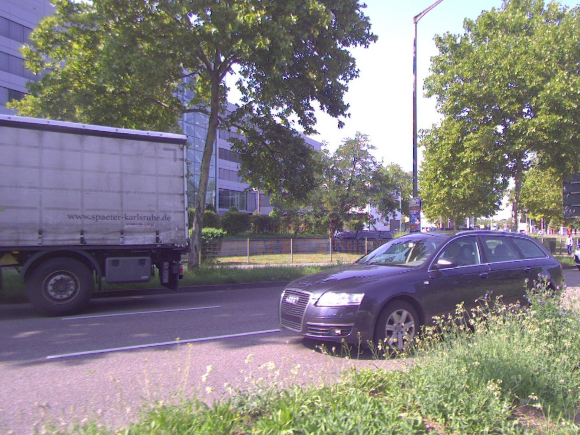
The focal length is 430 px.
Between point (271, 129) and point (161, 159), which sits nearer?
point (161, 159)

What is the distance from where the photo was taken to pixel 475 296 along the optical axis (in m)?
3.84

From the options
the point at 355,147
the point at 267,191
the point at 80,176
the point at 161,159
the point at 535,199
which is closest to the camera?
the point at 80,176

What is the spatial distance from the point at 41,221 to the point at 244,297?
4250mm

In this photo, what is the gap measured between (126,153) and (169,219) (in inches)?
58.5

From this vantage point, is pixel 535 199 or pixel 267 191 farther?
pixel 535 199

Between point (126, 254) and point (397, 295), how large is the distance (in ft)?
19.5

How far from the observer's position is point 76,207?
8382 millimetres

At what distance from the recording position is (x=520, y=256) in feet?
21.8

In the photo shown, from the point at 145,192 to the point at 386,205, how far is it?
28.6m

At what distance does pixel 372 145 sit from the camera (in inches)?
1243

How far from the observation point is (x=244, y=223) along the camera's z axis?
34723mm

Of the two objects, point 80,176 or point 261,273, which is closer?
point 80,176

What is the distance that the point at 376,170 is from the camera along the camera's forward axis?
32.8 metres

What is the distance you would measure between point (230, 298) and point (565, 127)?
14984mm

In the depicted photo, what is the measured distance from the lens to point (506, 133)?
731 inches

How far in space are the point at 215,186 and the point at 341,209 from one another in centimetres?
4026

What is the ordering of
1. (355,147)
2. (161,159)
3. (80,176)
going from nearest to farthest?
(80,176), (161,159), (355,147)

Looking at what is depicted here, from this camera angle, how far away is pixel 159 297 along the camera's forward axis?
10.3 m

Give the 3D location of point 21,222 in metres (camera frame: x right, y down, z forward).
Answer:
(-4.74, 0.08, 8.06)

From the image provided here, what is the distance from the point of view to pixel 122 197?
343 inches

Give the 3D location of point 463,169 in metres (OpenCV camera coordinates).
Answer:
(8.47, -2.28, 20.31)

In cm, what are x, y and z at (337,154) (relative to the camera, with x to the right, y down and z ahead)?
(391, -494, 3478)
